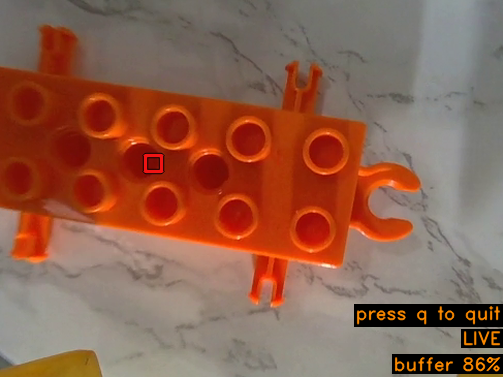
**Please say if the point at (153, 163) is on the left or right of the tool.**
left

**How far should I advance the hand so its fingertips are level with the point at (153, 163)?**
19 mm

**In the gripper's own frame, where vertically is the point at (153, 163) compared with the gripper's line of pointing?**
up 44 mm

